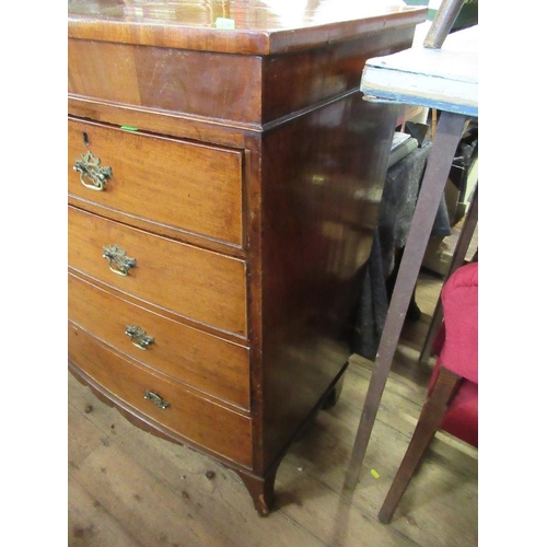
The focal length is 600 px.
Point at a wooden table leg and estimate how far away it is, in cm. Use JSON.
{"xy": [407, 276], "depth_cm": 111.6}
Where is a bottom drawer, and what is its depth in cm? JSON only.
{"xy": [158, 390], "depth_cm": 142.2}
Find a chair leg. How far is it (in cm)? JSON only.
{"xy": [420, 439], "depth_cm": 131.7}
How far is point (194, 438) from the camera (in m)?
1.45
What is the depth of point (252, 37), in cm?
87.4
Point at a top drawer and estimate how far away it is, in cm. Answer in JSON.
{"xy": [160, 178], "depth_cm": 106.5}
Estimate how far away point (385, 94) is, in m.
0.94
